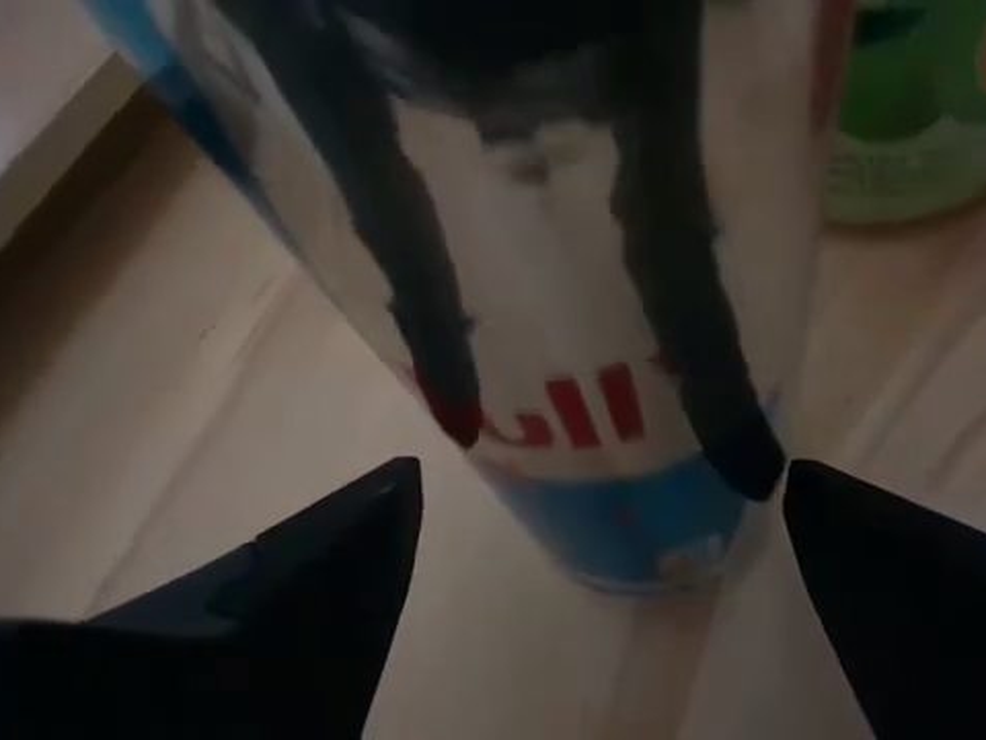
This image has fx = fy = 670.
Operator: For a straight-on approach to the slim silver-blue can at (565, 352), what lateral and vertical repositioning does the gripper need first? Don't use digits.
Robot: left: eight millimetres, up: thirty-five millimetres
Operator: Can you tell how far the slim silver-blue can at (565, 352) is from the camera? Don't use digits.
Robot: sixty-five millimetres
